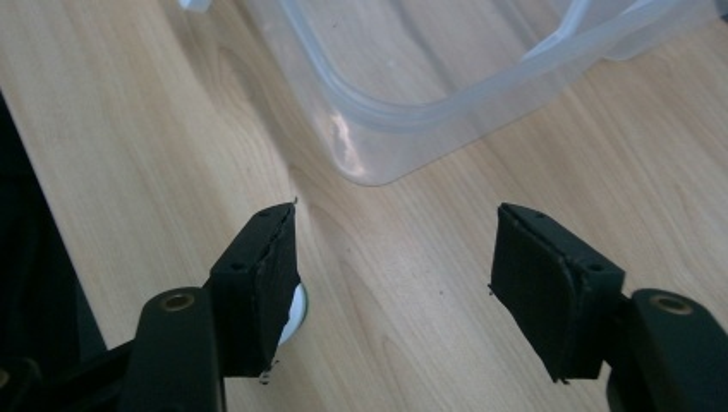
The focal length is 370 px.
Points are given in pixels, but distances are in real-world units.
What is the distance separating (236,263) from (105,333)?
7.06 inches

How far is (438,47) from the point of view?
0.861ft

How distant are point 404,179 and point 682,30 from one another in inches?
9.90

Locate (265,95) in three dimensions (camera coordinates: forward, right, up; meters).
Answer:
(0.242, -0.064, 0.072)

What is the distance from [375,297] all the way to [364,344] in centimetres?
2.6

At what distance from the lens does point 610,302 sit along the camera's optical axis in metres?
0.069

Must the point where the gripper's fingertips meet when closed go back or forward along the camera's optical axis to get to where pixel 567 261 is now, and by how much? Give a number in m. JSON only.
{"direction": "back", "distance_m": 0.039}

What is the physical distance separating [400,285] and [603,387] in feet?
0.430

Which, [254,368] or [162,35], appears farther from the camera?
[162,35]

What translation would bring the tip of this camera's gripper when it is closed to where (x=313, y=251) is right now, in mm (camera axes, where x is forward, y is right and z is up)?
(107, -38, -20)

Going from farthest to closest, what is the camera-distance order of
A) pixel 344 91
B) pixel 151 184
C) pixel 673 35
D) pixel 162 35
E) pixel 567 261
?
pixel 673 35
pixel 162 35
pixel 151 184
pixel 344 91
pixel 567 261

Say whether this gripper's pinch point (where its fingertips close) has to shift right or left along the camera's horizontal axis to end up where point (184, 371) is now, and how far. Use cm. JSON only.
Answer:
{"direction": "left", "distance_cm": 3.4}

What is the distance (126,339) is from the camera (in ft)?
0.652

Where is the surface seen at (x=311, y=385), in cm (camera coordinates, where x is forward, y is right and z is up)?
(20.1, -2.8, -9.7)

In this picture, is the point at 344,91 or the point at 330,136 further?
the point at 330,136

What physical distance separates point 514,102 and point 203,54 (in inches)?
8.30

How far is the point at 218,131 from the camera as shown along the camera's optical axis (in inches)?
9.17

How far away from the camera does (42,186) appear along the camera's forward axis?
0.706 ft

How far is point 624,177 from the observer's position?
0.251 meters

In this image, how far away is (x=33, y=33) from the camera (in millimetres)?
239

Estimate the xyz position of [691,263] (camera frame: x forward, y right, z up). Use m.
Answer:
(0.240, 0.212, -0.038)

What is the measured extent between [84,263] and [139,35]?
150 millimetres

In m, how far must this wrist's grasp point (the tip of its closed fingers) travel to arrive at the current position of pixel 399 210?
0.119

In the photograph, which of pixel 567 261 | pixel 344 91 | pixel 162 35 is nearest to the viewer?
pixel 567 261

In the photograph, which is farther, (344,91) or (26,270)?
(26,270)

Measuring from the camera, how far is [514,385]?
21.1 cm

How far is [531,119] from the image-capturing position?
256mm
